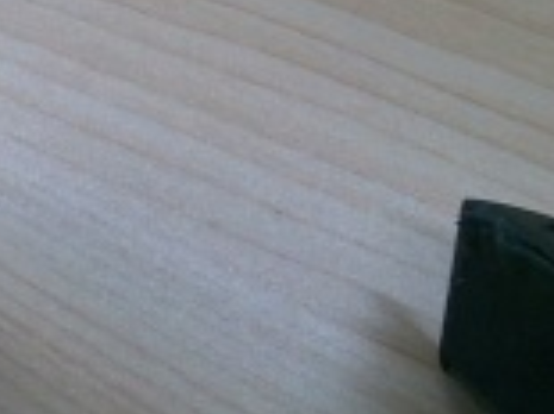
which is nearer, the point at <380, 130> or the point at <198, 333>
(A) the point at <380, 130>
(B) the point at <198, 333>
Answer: B
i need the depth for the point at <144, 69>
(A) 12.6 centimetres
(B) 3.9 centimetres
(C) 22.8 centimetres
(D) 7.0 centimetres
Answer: A
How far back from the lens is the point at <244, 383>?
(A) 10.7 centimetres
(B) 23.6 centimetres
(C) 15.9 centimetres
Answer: A
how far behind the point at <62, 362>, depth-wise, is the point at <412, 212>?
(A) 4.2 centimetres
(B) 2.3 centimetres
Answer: B
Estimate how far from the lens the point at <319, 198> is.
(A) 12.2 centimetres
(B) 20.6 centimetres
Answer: A
